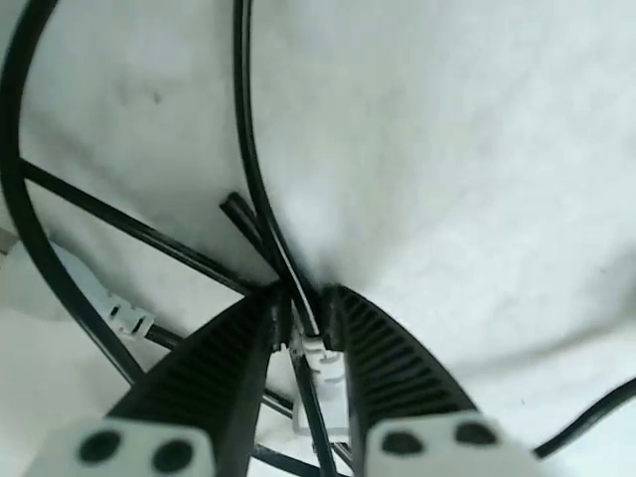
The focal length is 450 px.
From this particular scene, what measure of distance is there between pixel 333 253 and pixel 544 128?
0.058 m

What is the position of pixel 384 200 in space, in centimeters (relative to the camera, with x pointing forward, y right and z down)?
(11.3, 1.8, -0.8)

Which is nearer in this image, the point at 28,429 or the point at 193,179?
the point at 193,179

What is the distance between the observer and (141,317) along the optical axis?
0.436ft

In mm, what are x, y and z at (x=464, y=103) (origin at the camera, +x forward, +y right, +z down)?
(100, 34, -28)

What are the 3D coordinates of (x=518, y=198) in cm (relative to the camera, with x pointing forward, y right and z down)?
(11.0, 5.0, -0.8)

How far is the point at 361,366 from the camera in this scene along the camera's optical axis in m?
0.098

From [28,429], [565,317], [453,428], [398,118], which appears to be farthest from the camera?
[28,429]

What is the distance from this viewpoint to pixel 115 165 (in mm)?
110

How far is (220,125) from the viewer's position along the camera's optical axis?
0.340ft

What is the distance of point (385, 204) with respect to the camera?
0.113 meters

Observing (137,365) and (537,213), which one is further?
(137,365)

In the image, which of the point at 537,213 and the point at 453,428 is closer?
the point at 453,428

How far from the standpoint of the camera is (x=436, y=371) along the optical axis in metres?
0.095

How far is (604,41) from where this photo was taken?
93 mm

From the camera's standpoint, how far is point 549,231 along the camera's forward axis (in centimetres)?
11.4

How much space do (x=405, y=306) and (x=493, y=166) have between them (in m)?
0.046

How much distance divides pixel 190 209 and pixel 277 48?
0.045 m

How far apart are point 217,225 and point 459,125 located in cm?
6.4

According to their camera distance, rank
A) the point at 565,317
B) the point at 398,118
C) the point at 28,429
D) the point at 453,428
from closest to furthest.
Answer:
the point at 453,428
the point at 398,118
the point at 565,317
the point at 28,429

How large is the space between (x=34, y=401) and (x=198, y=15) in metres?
0.141

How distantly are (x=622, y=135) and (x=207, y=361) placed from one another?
0.105m

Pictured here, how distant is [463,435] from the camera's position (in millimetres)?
76
